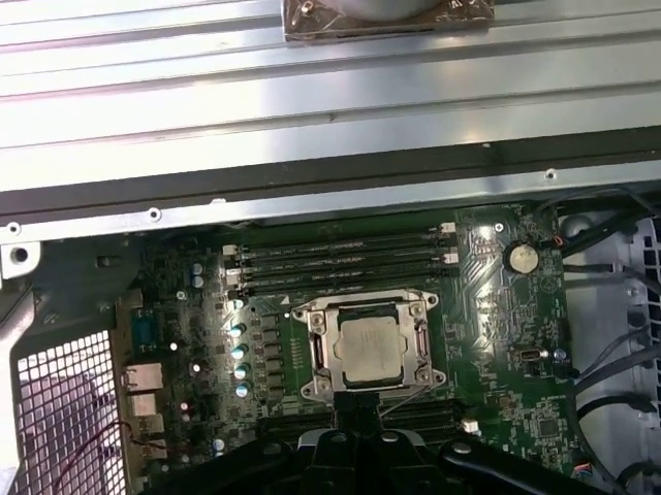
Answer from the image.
1. Kindly provide the distance between pixel (303, 225) and pixel (500, 65). Answer in m.
0.198 m
2. what is distance between pixel (67, 79) and pixel (461, 31)
Answer in m.
0.308 m
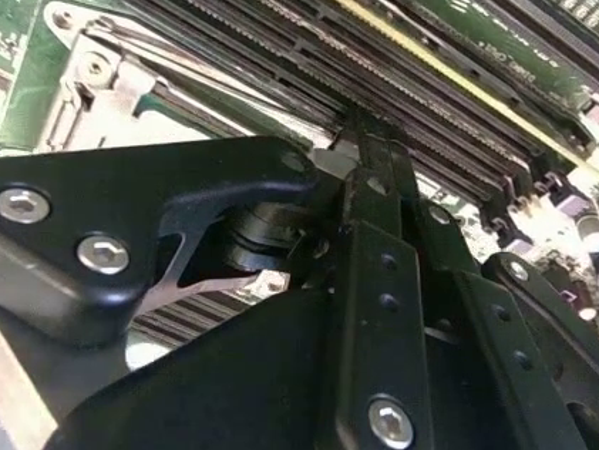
3. Kindly provide the distance between pixel (275, 375) and pixel (505, 311). Answer in m.
0.041 m
4. what is distance between pixel (404, 191) and pixel (416, 447)
Answer in m.
0.070 m
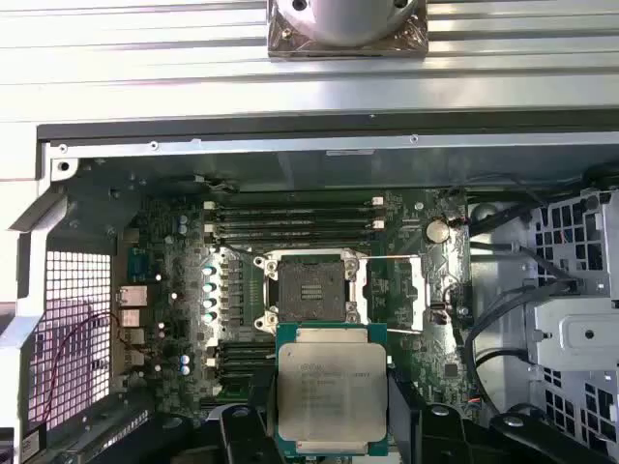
5. Kindly provide the distance between pixel (442, 128) and pixel (112, 130). Answer in m.
0.175 m
6. what is distance between pixel (96, 405) and pixel (311, 147)
Answer in m.
0.250 m
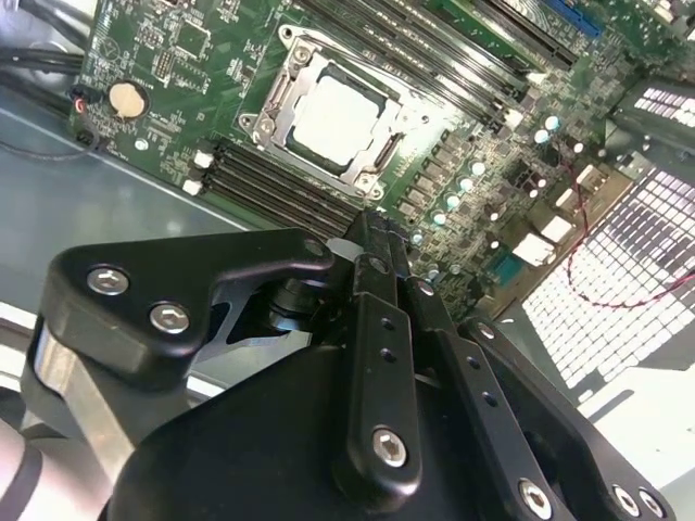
7. Kindly provide the distance between pixel (124, 183) and pixel (418, 381). Answer in m.
0.239 m
8. what is distance between pixel (644, 60) and pixel (88, 123)
Answer in m.
0.320 m
